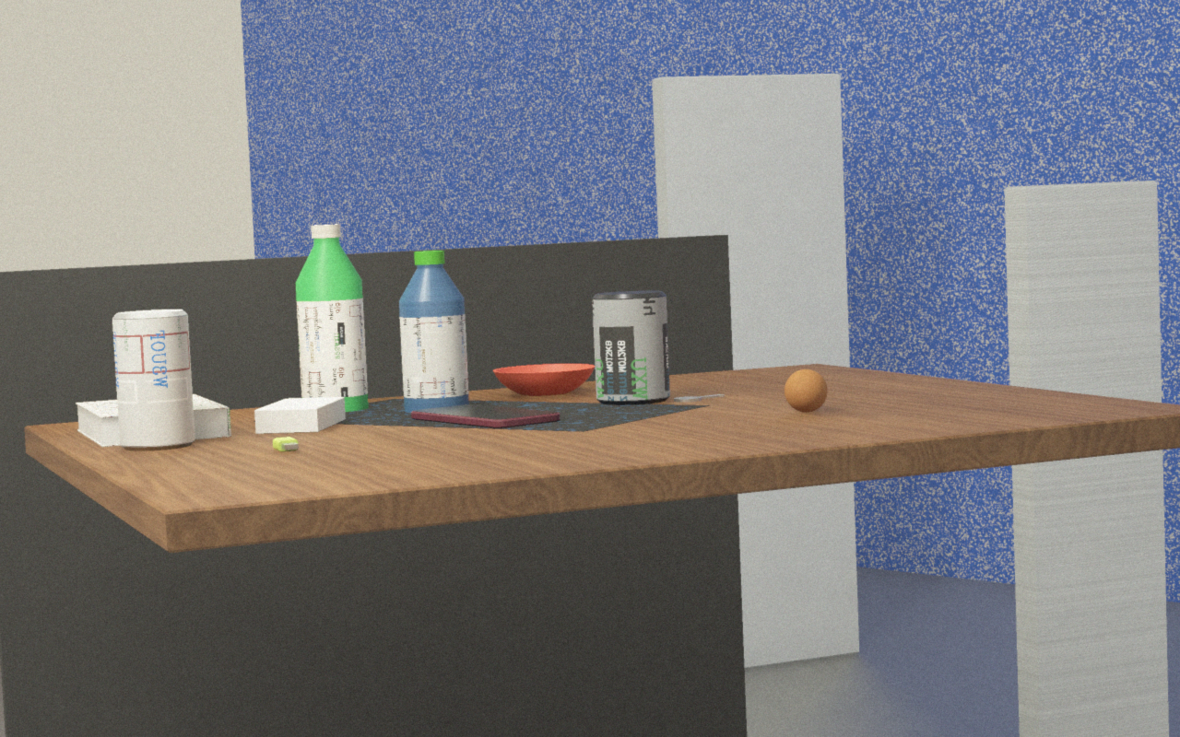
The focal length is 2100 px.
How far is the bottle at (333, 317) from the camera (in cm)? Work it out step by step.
True size ≈ 6.6 cm
Edges: (298, 320), (363, 316)
Apparent size = √((363 - 298)² + (320 - 316)²) = 65 px
Distance = focal length · true size / apparent size = 2100 · 6.6 / 65 = 213.2 cm
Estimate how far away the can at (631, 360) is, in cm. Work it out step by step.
True size ≈ 11.1 cm
Edges: (628, 291), (633, 403)
Apparent size = √((633 - 628)² + (403 - 291)²) = 112 px
Distance = focal length · true size / apparent size = 2100 · 11.1 / 112 = 208.1 cm
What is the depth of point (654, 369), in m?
2.079
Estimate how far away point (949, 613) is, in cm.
500.3
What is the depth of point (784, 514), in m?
4.520
